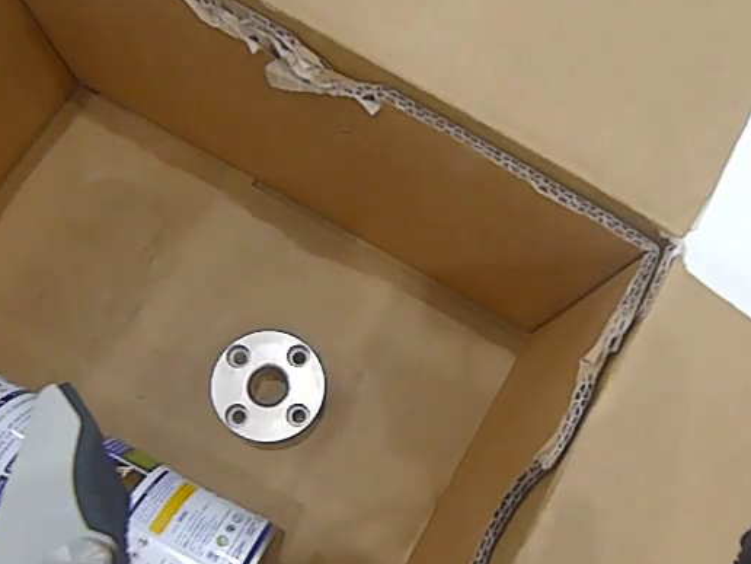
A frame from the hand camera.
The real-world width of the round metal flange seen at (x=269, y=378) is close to 5.7 cm.
